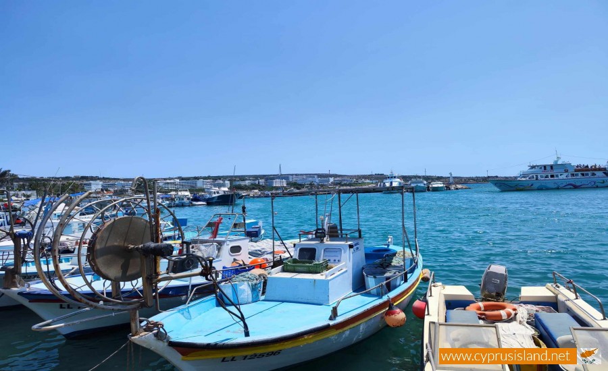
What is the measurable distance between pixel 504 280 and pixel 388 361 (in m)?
3.94

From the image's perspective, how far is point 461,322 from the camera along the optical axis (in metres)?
7.66

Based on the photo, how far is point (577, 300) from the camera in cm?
902

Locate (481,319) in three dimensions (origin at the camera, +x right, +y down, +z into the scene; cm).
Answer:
(399, 302, 847)

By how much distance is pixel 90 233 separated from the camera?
19812 mm

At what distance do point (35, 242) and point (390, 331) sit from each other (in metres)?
9.42

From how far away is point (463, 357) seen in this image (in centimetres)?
629

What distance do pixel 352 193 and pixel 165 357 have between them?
740 centimetres

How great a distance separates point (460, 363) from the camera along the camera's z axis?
6.18 m

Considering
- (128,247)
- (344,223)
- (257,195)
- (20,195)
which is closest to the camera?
(128,247)

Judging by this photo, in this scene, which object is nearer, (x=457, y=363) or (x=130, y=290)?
(x=457, y=363)

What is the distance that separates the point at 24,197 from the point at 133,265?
98.2 feet

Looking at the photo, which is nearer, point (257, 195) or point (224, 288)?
point (224, 288)

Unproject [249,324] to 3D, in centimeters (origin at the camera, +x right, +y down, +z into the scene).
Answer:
(-128, 328, 886)

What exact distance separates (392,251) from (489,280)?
4.84 m

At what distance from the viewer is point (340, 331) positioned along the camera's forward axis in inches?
351

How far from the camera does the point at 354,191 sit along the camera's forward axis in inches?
487

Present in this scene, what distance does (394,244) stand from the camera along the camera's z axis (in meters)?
26.0

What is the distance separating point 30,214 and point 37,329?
13874 millimetres

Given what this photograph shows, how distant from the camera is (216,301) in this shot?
10523 mm

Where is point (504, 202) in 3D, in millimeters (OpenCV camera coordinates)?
(31213, 2579, 58688)

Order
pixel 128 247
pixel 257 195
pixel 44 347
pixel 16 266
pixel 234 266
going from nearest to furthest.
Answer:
pixel 128 247 < pixel 16 266 < pixel 44 347 < pixel 234 266 < pixel 257 195
